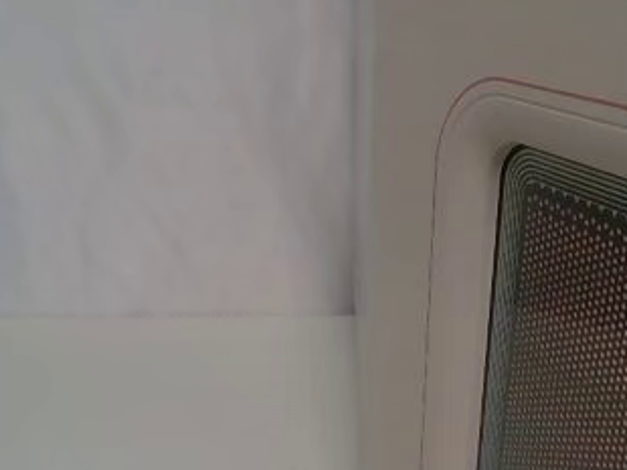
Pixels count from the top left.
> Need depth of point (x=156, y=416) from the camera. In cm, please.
44.7 cm
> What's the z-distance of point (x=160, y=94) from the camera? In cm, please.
52.7 cm
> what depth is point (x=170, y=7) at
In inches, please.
20.0 in
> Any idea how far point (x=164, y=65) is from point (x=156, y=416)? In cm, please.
21.7 cm
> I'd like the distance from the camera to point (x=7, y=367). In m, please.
0.505 m
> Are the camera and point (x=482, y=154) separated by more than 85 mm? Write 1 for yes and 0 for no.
1
